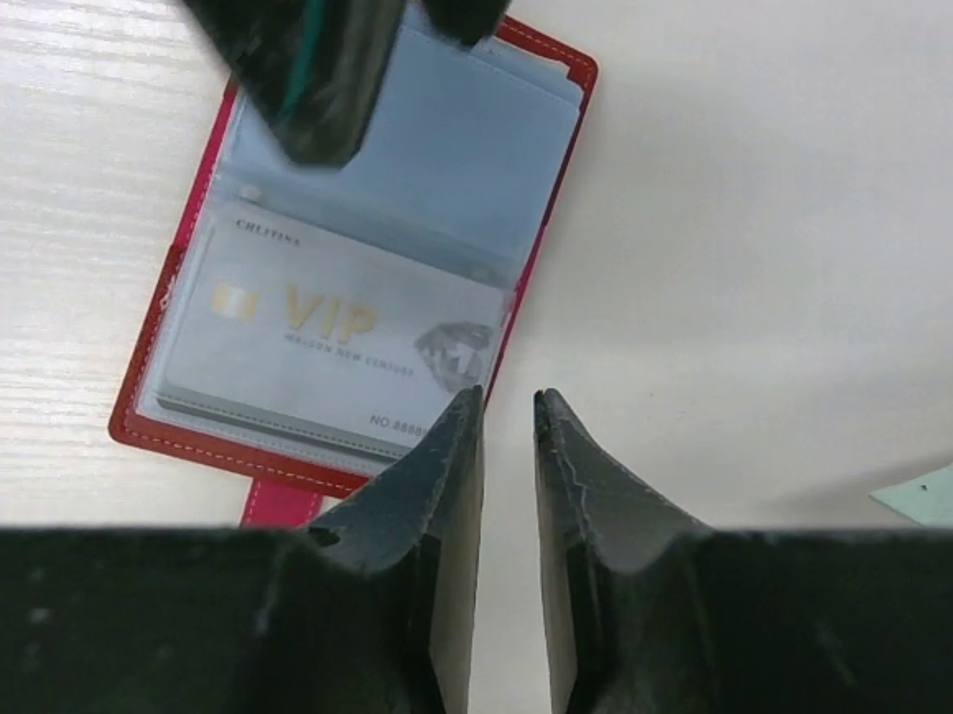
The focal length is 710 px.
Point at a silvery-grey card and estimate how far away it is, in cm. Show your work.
Position in the image: (326, 343)
Edge pixels: (296, 437), (361, 243)
Size in the image = √((361 − 296)² + (437 − 243)²) = 205 px
Actual size ≈ 5.9 cm
Depth = focal length × actual size ÷ size in the image = 710 × 5.9 ÷ 205 = 20.4 cm
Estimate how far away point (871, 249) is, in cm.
27.8
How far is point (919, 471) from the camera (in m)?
0.292
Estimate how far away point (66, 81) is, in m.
0.192
